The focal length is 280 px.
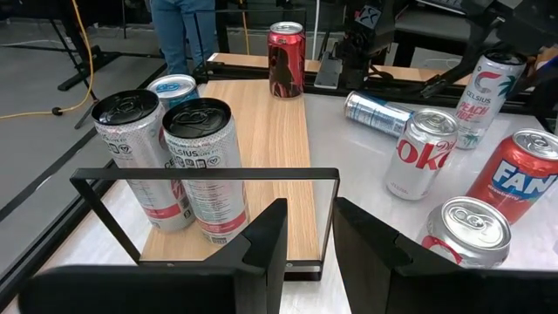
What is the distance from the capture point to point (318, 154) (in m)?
0.486

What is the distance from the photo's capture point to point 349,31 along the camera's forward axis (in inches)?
21.30

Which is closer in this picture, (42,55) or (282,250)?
(282,250)

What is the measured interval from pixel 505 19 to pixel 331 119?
293 mm

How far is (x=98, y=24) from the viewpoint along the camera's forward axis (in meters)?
3.480

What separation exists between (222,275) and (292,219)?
307mm

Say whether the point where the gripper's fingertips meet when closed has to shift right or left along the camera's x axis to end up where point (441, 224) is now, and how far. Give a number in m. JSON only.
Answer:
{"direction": "right", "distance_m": 0.130}

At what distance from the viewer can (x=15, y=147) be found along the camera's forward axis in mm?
1885

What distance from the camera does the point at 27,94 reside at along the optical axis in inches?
94.53

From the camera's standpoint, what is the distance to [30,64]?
9.318 feet

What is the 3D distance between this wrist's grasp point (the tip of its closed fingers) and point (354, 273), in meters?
0.034

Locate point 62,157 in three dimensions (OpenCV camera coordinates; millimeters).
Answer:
(-1415, -18, 1804)

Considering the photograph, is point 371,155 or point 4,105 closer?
point 371,155

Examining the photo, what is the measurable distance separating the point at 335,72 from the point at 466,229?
50.3 cm

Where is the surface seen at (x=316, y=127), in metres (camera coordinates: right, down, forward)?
(0.066, -0.062, 0.541)

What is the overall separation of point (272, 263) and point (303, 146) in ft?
1.234

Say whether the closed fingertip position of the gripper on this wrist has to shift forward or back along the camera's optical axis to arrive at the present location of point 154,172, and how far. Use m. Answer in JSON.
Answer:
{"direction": "forward", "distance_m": 0.100}

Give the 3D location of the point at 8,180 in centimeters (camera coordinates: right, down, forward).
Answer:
(-162.9, 11.9, 166.7)

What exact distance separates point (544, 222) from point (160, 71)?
297.7 centimetres

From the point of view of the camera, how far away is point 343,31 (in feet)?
1.812

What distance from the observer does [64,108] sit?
2233 millimetres

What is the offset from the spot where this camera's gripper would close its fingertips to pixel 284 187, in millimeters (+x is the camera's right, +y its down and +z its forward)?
(-6, 16, 264)

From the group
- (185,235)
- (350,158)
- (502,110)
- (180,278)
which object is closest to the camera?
(180,278)

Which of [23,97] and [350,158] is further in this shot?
[23,97]

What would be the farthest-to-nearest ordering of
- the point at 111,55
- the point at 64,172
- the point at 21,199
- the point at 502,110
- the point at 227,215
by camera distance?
the point at 111,55 → the point at 64,172 → the point at 21,199 → the point at 502,110 → the point at 227,215

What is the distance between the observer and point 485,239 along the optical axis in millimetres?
228

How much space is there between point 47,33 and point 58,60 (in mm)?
841
